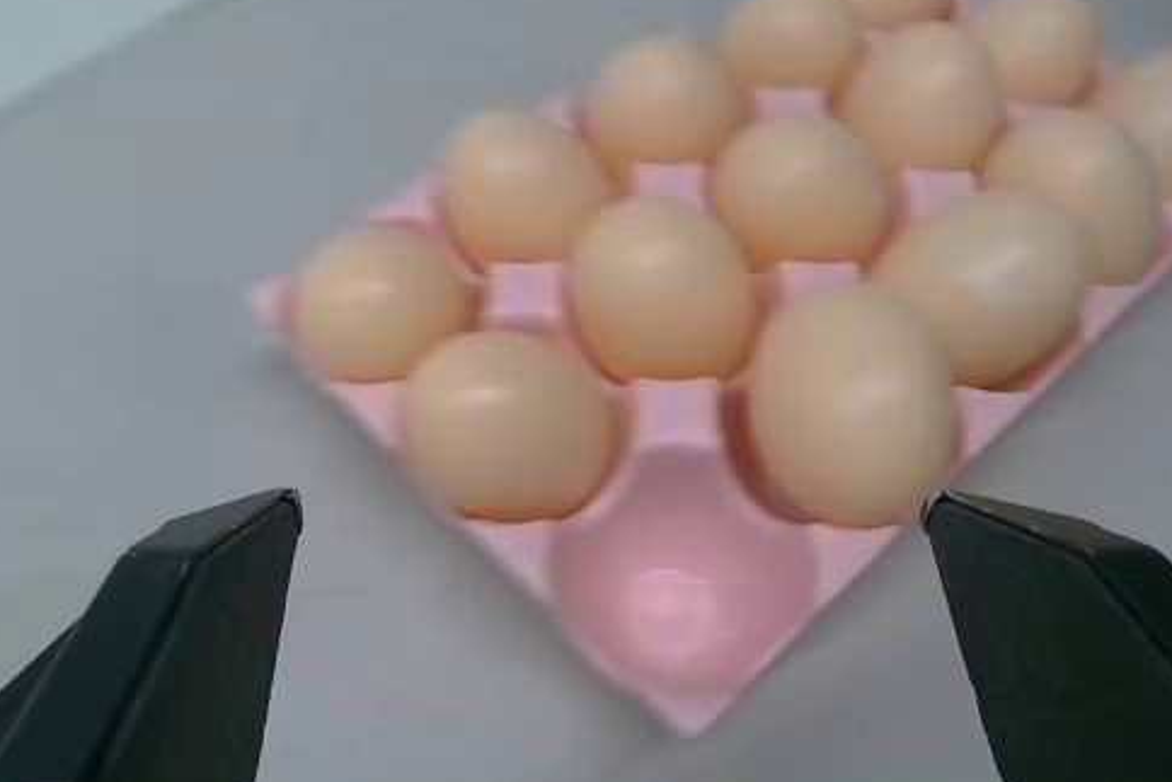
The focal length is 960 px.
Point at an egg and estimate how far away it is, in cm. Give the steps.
Position in the image: (1073, 158)
Edges: (1021, 129), (1158, 248)
Apparent span = √((1158 - 1021)² + (248 - 129)²) = 181 px
Physical span ≈ 4.0 cm
Distance from the camera = focal length × physical span / apparent span = 960 × 4.0 / 181 = 21.2 cm
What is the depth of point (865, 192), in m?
0.209
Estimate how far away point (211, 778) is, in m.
0.076
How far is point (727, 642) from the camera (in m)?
0.186
